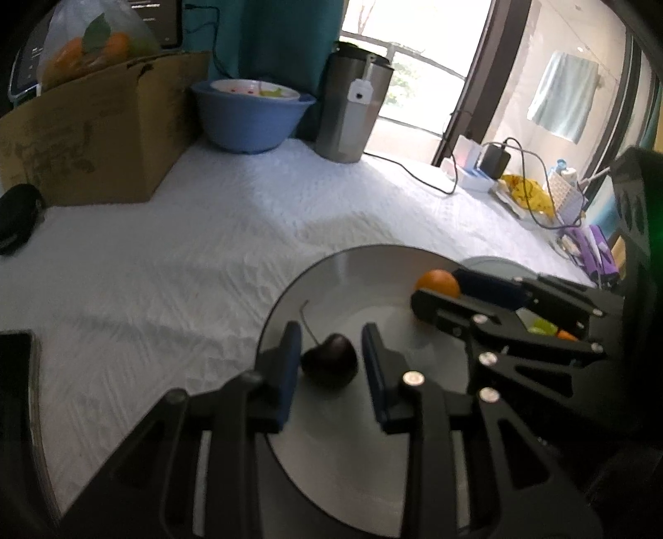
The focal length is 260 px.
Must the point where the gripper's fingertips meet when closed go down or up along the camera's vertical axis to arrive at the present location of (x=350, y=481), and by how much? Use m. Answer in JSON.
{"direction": "down", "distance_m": 0.060}

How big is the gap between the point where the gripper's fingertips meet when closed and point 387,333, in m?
0.038

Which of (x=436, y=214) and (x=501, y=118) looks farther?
(x=501, y=118)

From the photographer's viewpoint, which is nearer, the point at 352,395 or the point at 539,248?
the point at 352,395

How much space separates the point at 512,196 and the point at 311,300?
46.6cm

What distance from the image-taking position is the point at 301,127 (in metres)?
0.349

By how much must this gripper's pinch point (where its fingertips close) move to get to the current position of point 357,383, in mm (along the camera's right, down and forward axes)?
(15, 25, -10)

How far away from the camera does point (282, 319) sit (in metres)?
0.120

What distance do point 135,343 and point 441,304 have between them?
0.171 metres

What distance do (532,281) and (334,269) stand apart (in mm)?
130

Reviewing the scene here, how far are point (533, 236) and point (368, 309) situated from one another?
1.342 feet

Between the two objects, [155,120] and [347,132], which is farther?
[347,132]

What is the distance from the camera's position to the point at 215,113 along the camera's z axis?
0.220 metres

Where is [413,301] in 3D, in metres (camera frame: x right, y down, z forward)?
(0.050, 0.020, 0.141)

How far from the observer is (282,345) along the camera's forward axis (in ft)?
0.326

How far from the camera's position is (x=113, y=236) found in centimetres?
15.1

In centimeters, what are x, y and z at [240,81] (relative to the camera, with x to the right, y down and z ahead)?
(-12.7, -27.0, 28.0)

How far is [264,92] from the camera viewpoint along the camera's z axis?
0.983ft

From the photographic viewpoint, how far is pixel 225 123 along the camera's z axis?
9.18 inches

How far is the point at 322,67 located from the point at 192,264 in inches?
11.41

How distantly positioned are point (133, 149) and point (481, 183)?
1.704 ft

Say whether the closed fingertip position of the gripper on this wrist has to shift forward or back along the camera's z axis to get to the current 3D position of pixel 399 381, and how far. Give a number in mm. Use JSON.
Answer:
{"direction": "back", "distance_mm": 54}

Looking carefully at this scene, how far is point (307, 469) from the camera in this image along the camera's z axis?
77mm

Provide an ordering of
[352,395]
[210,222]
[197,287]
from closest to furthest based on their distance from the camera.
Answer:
1. [352,395]
2. [197,287]
3. [210,222]

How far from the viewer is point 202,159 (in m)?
0.261

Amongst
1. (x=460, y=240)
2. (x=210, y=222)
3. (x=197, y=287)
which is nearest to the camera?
(x=197, y=287)

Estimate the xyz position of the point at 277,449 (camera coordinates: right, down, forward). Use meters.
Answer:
(-0.019, 0.069, 0.076)
